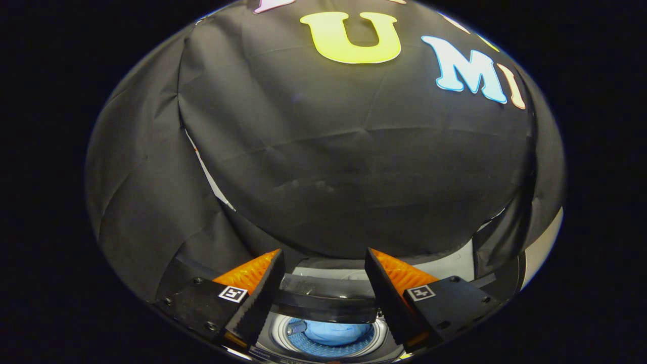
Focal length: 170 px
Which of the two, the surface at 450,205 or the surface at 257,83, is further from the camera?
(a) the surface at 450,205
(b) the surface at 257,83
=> a
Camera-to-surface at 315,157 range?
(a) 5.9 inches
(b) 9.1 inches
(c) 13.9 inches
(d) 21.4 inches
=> d
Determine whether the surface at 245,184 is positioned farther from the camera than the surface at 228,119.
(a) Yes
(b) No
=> a
